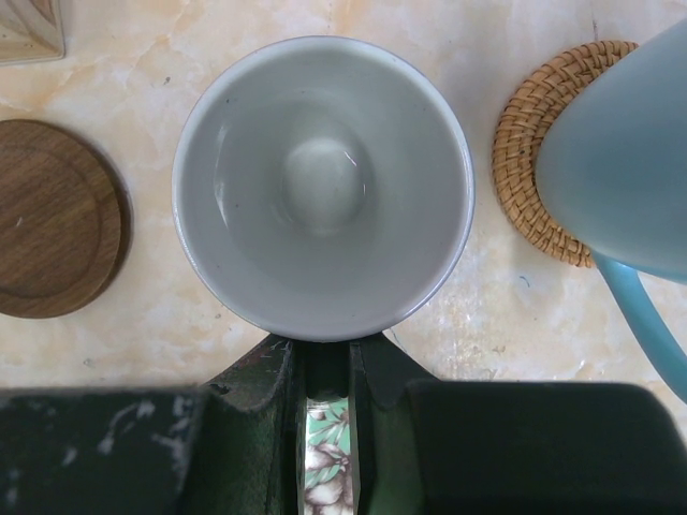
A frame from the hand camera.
the grey cup at x=322, y=182 real width = 71 mm
sensor-to-grey cup at x=322, y=182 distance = 136 mm
the pale blue cup at x=623, y=162 distance from the woven coaster at x=534, y=147 = 70 mm
